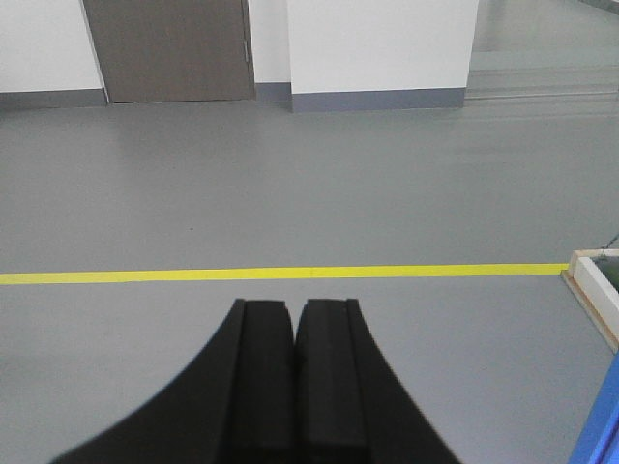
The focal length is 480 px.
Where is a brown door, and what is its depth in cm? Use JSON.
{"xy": [169, 48], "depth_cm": 278.7}
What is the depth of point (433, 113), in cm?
255.9
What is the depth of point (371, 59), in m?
2.539
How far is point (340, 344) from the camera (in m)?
0.111
